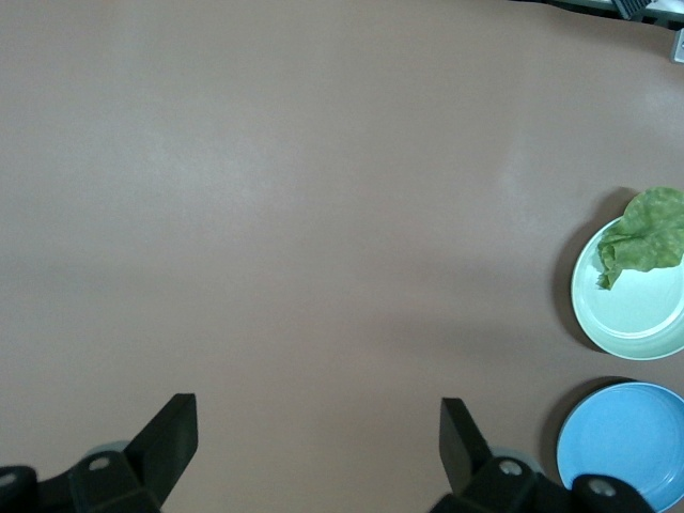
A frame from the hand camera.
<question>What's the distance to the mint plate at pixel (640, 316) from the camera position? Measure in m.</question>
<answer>0.556 m from the camera.</answer>
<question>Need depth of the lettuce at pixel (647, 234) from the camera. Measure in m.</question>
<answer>0.528 m, roughly.</answer>
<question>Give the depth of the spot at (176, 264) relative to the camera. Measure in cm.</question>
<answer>Close to 54.9 cm.</answer>
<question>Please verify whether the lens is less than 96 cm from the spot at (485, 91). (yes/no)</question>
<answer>Yes</answer>
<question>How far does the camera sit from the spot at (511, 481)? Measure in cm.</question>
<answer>Estimated at 10.0 cm.</answer>
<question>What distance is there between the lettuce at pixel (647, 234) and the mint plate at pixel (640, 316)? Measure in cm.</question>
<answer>I'd say 11.4 cm.</answer>
